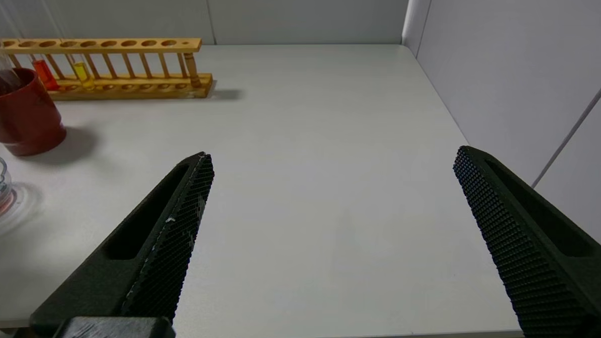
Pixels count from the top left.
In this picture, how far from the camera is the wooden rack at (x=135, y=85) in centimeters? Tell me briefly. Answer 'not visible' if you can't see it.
58.0 cm.
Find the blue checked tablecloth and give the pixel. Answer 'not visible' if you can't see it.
not visible
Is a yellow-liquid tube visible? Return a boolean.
true
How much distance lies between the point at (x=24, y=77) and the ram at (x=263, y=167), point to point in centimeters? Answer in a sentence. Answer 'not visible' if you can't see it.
not visible
